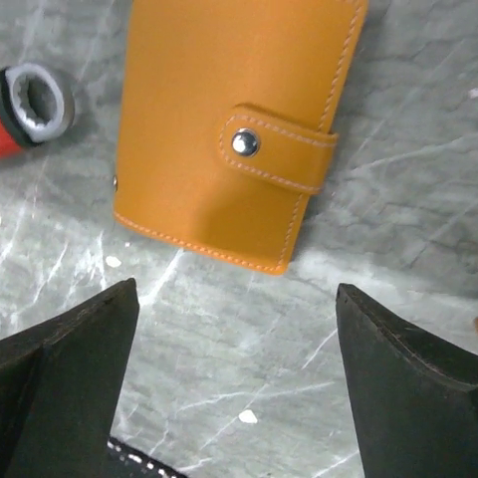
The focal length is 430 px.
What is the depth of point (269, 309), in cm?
19.3
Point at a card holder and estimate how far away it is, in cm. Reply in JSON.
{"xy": [236, 67], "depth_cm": 13.8}
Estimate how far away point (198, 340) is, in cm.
21.6
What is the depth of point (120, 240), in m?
0.209
